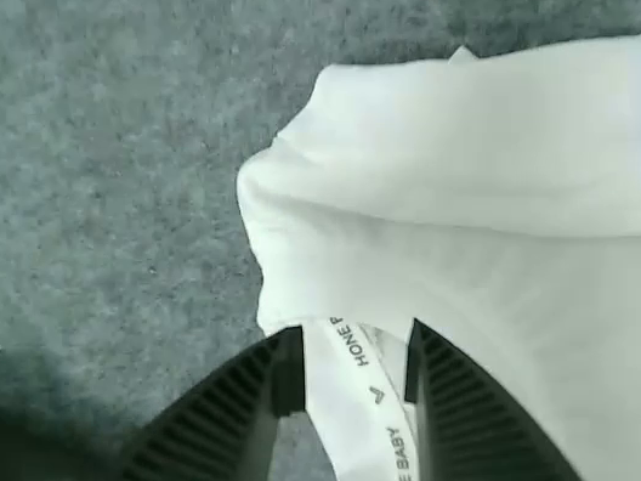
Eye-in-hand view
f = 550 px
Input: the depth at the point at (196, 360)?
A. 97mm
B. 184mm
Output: B
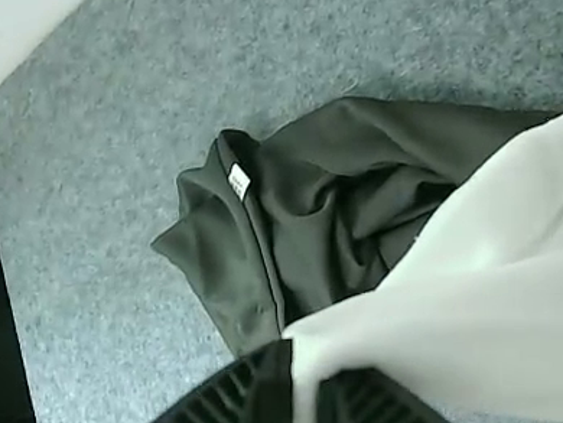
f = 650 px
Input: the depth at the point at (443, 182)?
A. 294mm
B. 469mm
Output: A
